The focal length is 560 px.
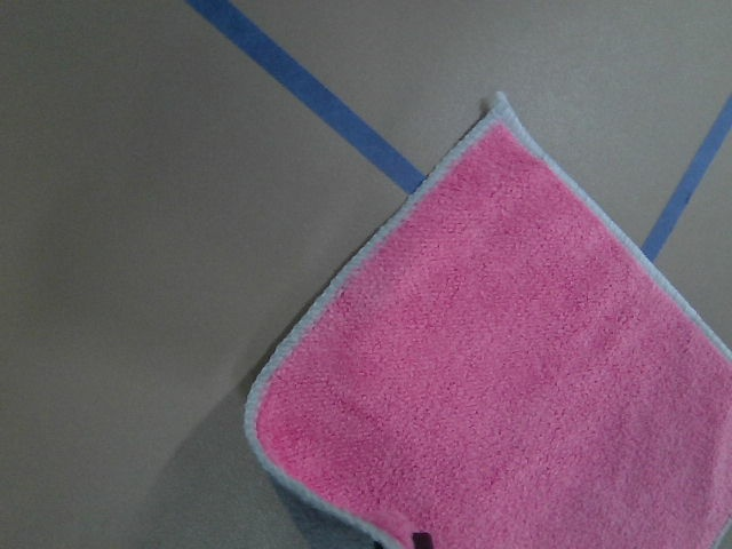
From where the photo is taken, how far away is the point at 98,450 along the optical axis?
0.615ft

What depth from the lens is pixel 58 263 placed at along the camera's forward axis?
18.0 centimetres

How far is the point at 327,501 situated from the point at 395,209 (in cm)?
11.3

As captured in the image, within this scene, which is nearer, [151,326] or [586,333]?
[151,326]

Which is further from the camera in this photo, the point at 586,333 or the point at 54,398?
the point at 586,333

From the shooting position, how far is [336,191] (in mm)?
209

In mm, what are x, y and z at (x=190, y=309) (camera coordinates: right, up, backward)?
(-78, -12, -195)

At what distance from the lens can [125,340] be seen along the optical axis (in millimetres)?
188

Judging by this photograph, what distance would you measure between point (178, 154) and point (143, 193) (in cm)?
1.8

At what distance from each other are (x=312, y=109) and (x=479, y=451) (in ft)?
0.49

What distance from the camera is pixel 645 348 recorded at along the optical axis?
10.33 inches

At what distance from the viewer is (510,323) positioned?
9.21 inches

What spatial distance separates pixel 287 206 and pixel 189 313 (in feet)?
0.17

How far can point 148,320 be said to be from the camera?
190 mm

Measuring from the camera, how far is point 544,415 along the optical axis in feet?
0.79

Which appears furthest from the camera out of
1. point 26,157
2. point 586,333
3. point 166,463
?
point 586,333

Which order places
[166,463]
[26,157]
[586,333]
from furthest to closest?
[586,333], [166,463], [26,157]

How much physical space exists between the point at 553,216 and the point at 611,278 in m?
0.04

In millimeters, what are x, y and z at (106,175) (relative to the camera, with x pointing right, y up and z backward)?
(-101, 33, -183)

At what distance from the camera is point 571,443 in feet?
0.81

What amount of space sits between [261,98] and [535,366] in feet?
0.50

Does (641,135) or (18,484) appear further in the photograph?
(641,135)

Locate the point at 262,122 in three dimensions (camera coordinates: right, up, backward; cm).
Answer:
(-5.4, 5.4, -19.8)
